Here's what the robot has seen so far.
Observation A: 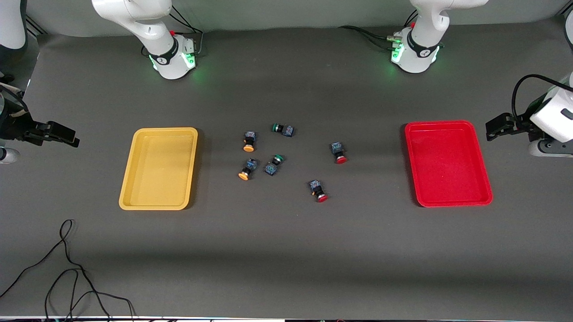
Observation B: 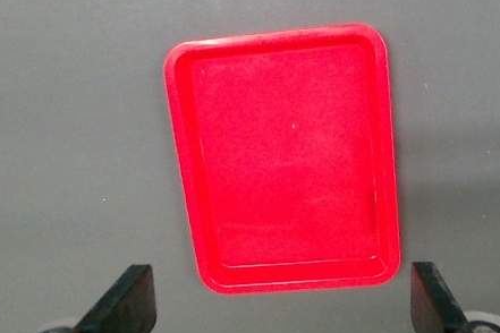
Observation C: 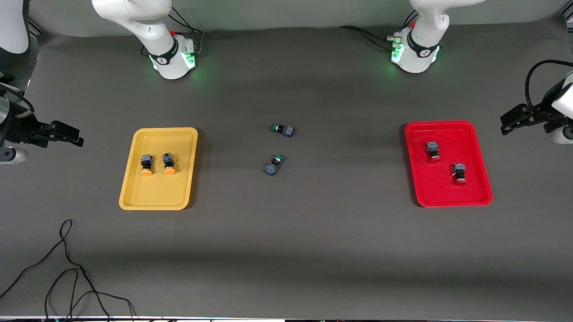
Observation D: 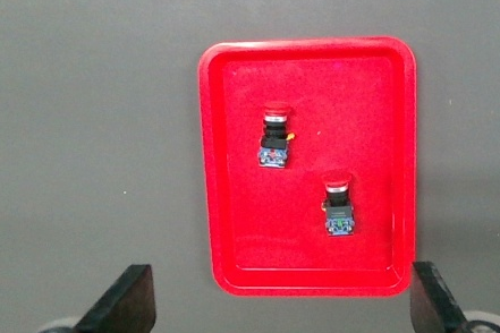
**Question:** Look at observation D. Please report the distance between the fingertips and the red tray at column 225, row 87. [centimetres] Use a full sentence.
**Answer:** The gap from the gripper tips to the red tray at column 225, row 87 is around 43.0cm.

